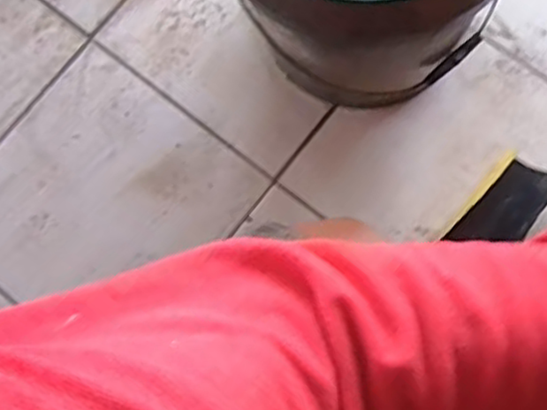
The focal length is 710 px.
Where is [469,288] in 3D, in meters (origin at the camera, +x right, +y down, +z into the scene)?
(0.086, 0.036, 0.308)

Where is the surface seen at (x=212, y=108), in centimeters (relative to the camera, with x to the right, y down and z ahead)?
(-7.4, -12.0, 88.3)

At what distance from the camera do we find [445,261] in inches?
12.44

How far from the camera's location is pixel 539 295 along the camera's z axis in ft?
0.988

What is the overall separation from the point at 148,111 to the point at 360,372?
0.645 m

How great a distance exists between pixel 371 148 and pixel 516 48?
21.9 centimetres

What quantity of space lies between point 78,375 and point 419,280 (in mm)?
149

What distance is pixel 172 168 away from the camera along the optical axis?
2.865 feet

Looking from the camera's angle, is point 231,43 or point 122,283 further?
point 231,43

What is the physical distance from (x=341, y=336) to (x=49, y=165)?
2.206 feet

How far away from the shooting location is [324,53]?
671 mm

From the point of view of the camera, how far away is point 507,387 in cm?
30.1

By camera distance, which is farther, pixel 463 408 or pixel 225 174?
pixel 225 174

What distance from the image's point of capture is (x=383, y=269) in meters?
0.319

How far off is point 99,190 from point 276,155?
0.219m

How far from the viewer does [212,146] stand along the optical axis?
874 millimetres

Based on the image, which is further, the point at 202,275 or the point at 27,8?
the point at 27,8

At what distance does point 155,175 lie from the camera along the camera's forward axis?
2.868 ft

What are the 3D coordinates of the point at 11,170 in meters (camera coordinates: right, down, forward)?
(-0.320, -0.044, 0.900)

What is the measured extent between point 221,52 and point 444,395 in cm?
66.9

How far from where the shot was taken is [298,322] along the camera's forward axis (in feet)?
1.024
